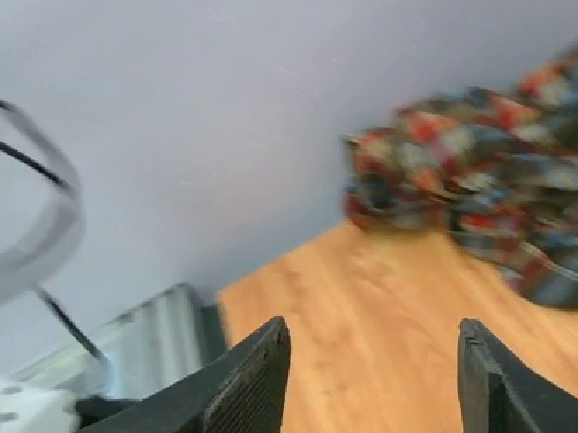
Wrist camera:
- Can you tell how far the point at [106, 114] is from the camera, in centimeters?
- 63.6 cm
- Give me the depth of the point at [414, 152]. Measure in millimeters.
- 578 mm
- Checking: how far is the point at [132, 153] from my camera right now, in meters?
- 0.663 m
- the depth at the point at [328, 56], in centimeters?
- 65.2 cm
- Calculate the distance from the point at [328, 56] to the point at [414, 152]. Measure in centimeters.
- 15.0 cm
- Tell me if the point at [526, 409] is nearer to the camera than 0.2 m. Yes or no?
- Yes
